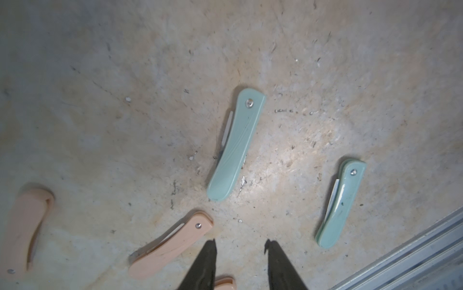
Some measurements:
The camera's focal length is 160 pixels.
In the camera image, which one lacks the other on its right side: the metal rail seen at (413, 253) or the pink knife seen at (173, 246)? The metal rail
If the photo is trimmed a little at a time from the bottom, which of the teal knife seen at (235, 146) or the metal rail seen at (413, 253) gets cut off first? The metal rail
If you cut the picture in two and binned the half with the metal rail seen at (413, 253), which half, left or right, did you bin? Right
